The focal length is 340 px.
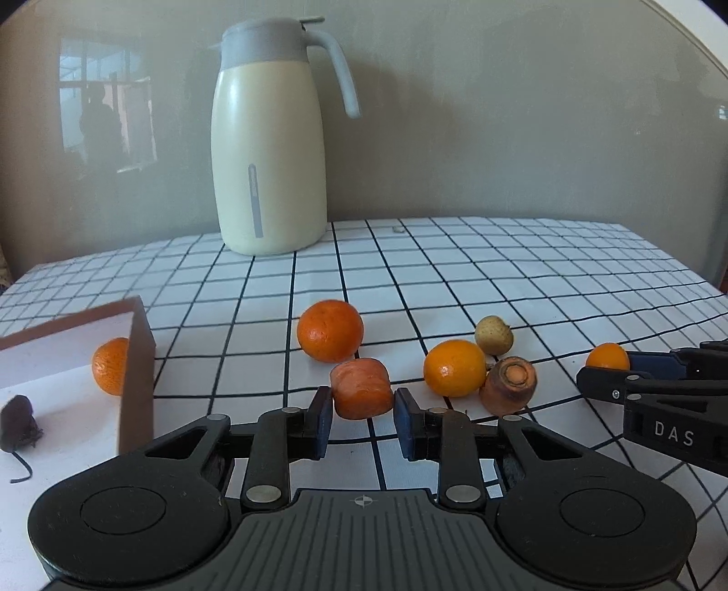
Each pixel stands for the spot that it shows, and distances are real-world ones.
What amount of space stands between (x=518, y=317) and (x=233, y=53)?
38.8 centimetres

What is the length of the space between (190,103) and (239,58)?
16.1 centimetres

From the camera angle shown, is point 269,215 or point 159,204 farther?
point 159,204

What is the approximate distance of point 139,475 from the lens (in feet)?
0.189

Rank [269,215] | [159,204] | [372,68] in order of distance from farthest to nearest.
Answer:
1. [159,204]
2. [372,68]
3. [269,215]

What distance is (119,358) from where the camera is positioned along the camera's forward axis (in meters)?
0.174

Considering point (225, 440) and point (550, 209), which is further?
point (550, 209)

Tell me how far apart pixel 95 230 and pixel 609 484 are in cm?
65.8

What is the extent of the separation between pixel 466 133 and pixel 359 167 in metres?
0.174

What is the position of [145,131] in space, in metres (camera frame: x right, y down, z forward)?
(-0.325, -0.271, 0.373)

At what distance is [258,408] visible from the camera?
191mm

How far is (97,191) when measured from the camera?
399 mm

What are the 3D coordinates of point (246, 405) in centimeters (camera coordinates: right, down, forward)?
(-7.1, 5.5, 19.3)

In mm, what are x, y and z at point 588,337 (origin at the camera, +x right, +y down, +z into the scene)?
(191, 20, 244)

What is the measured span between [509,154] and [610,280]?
10.44 inches

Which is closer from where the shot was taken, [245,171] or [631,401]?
[631,401]

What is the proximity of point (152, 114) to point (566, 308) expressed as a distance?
0.583m

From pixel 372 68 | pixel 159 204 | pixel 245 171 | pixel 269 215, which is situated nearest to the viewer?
pixel 245 171

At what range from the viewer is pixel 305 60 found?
292 millimetres

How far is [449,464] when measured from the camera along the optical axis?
72 mm

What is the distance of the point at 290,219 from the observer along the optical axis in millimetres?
357

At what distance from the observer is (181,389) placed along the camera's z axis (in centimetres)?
20.0

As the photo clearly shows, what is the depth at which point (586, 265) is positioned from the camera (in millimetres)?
363
